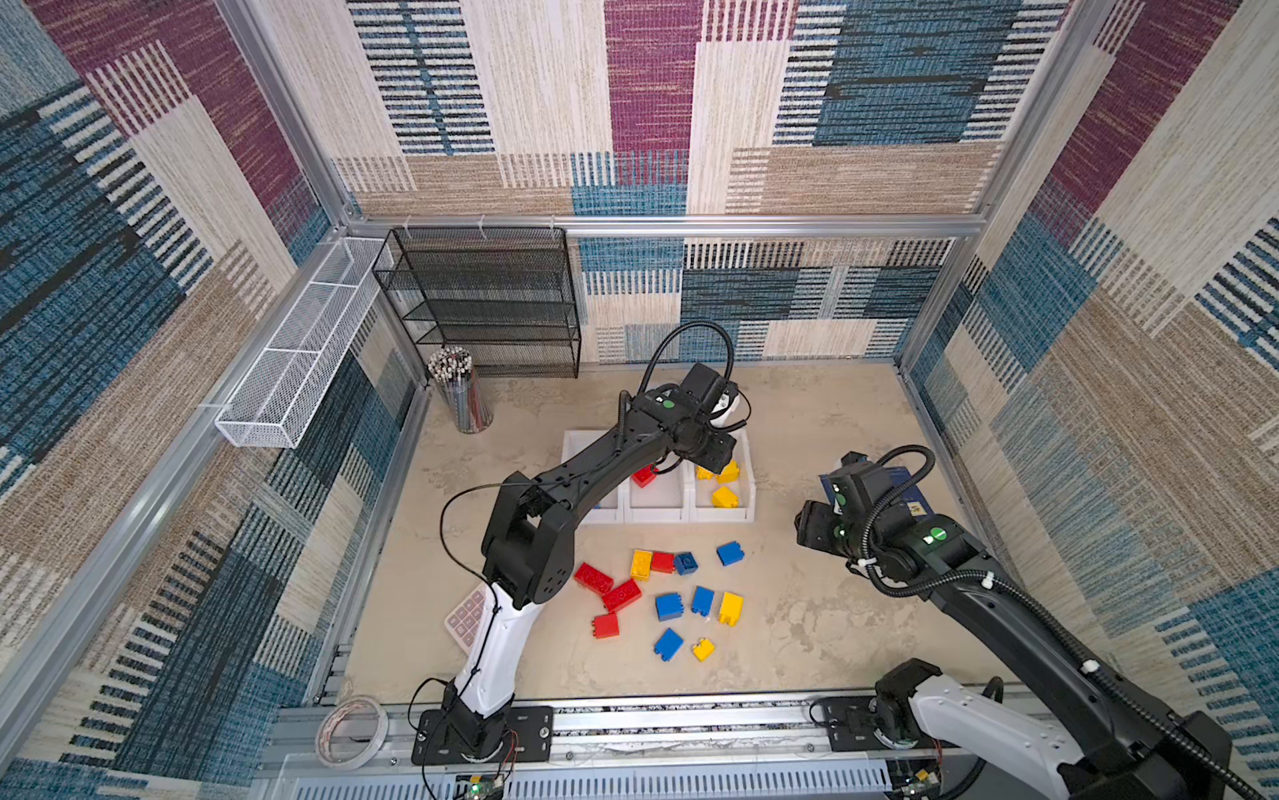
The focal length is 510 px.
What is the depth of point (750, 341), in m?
1.222
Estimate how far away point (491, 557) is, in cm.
56.6
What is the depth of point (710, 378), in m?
0.717
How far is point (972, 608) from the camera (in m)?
0.494
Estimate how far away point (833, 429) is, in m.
1.112
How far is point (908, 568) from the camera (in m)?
0.527
